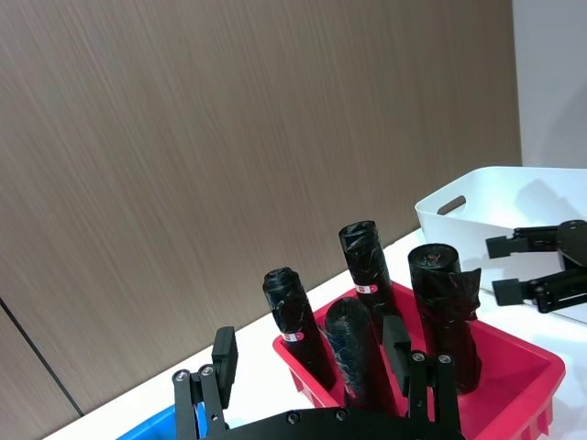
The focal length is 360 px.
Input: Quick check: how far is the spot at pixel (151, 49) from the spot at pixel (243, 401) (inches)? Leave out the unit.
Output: 18.9
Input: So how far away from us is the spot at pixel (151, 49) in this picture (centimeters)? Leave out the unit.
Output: 48.0
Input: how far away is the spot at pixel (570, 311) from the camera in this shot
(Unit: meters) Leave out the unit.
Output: 0.417
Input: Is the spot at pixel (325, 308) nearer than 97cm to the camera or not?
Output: yes
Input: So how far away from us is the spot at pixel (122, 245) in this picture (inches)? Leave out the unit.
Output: 20.1
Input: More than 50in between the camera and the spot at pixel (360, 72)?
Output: no
